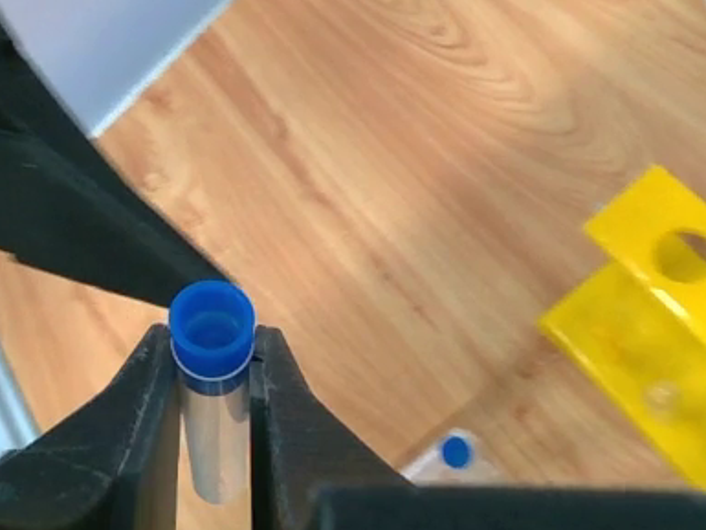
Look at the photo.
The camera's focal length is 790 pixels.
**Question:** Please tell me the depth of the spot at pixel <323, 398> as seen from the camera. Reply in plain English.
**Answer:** The scene depth at the spot at pixel <323, 398> is 451 millimeters.

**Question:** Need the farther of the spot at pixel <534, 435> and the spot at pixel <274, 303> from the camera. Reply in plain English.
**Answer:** Seen from the camera, of the spot at pixel <534, 435> and the spot at pixel <274, 303> the further one is the spot at pixel <274, 303>.

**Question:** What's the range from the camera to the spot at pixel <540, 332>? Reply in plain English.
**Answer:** The estimated depth of the spot at pixel <540, 332> from the camera is 419 millimeters.

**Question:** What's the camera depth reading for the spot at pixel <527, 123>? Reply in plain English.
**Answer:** The spot at pixel <527, 123> appears at a camera distance of 448 millimeters.

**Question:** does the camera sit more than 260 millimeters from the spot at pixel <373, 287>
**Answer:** yep

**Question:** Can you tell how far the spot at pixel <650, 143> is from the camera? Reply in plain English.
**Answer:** In camera coordinates, the spot at pixel <650, 143> has a depth of 422 millimeters.

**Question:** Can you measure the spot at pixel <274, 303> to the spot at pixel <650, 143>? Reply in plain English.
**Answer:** The distance separating the spot at pixel <274, 303> and the spot at pixel <650, 143> is roughly 223 millimeters.

